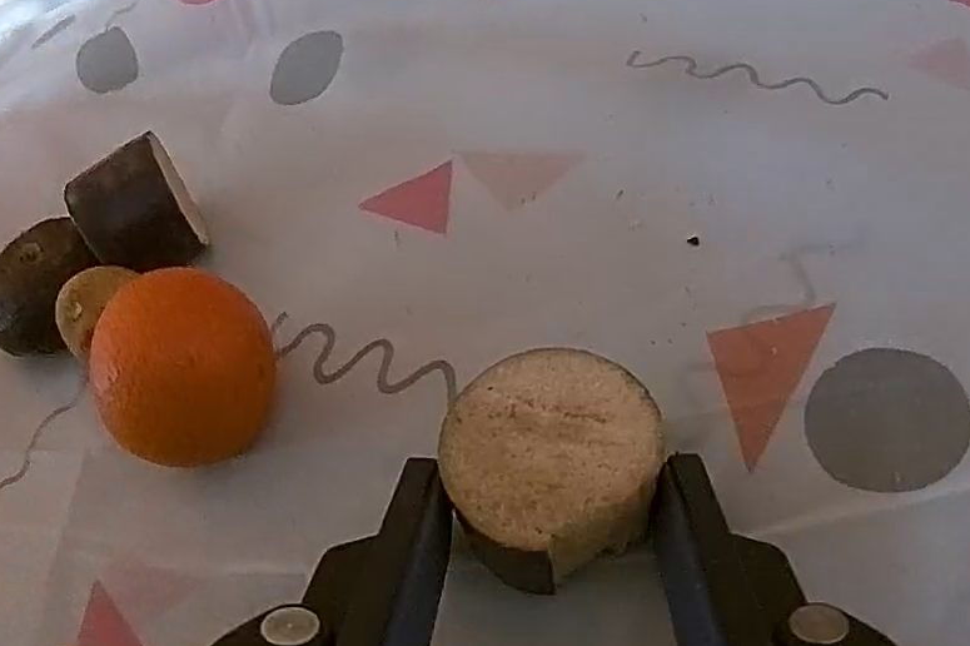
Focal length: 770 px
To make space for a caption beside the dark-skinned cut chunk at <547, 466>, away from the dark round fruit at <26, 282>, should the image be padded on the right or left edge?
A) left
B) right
B

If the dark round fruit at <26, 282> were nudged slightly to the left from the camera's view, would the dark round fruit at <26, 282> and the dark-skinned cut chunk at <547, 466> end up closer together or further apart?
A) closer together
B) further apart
B

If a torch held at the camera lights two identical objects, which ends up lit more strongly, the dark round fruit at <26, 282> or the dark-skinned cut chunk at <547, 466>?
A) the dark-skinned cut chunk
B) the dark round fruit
A

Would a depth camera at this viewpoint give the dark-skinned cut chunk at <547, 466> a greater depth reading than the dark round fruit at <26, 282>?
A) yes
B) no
B

